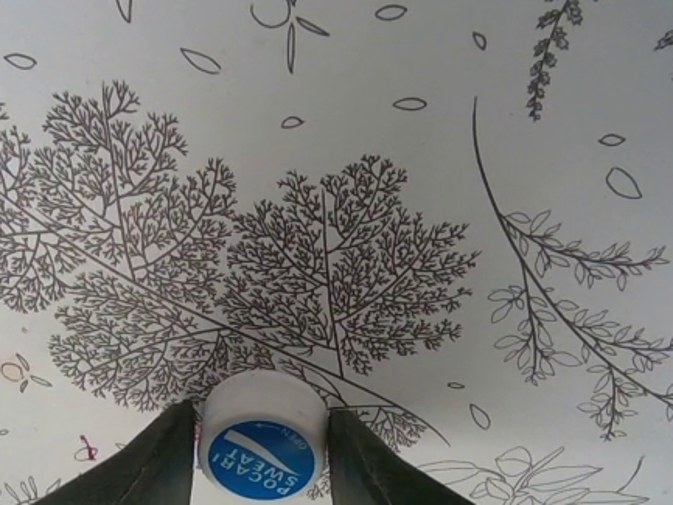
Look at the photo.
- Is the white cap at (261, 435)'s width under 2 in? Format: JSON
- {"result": true}
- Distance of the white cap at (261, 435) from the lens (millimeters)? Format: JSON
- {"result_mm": 135}
